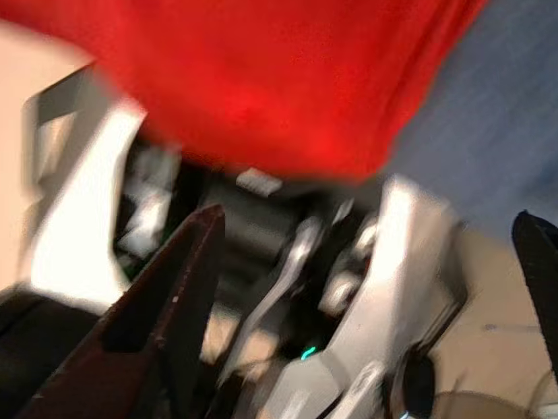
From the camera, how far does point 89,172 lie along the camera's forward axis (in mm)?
583

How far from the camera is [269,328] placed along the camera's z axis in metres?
0.64

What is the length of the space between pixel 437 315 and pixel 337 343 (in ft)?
0.45

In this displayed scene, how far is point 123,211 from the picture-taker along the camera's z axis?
2.002ft

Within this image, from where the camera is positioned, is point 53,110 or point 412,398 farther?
point 53,110

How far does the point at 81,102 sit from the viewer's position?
553mm

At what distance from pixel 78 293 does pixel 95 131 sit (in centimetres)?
26.3

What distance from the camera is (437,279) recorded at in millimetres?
505

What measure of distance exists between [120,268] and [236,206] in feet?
0.72

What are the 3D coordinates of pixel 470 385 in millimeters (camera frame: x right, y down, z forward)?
(371, 342, 792)

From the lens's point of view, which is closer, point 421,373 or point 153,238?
point 421,373

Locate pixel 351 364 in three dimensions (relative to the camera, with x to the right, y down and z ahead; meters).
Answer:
(0.099, 0.211, 0.579)

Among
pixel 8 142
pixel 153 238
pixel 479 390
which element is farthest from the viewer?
pixel 8 142

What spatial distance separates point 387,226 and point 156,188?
304mm

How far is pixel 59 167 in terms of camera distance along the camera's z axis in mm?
594

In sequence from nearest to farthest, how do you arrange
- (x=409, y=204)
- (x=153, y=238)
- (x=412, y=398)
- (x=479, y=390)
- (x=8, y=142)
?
(x=412, y=398) < (x=409, y=204) < (x=153, y=238) < (x=479, y=390) < (x=8, y=142)

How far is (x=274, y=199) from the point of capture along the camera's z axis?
0.55 meters

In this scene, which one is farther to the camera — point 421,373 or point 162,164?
point 162,164

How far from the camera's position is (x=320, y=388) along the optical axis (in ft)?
2.00

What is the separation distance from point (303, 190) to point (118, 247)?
0.28 meters

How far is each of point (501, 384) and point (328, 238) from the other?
505 mm

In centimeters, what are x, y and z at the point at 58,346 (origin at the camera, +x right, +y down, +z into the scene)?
(-12.1, 7.6, 25.4)

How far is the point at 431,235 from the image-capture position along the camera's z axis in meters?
0.48
